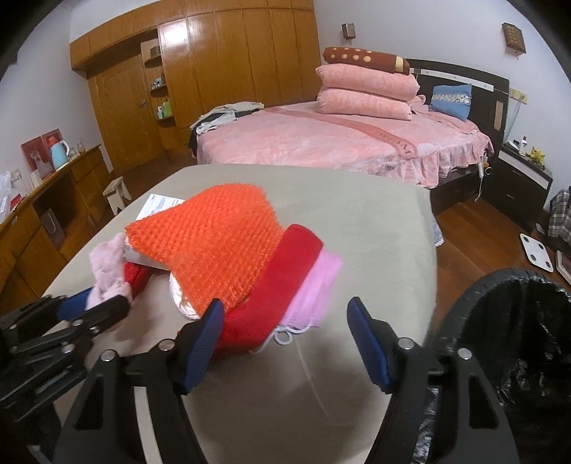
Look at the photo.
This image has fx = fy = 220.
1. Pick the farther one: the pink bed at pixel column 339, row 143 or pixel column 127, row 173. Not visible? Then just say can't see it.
pixel column 127, row 173
